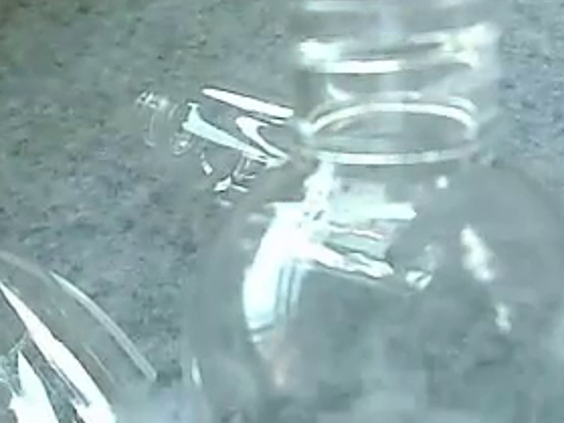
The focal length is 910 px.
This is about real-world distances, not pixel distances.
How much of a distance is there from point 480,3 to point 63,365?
22.7 centimetres

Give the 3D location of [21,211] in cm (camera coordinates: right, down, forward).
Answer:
(-9.1, 0.0, 31.9)

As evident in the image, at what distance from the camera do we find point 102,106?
362 millimetres

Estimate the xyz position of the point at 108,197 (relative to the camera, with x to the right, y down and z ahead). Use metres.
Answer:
(-0.061, -0.005, 0.319)

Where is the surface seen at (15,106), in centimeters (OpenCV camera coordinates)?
(-10.7, -4.2, 37.1)

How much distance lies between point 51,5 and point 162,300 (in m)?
0.207

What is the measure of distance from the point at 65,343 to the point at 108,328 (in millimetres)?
13

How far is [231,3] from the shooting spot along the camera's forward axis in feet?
1.346

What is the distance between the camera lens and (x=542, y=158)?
30.3 centimetres

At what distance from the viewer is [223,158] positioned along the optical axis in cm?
32.6

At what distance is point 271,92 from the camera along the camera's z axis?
0.354m

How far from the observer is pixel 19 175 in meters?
0.336

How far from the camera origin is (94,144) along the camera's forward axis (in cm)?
34.3

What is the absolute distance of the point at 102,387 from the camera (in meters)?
0.255

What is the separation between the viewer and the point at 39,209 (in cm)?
31.9
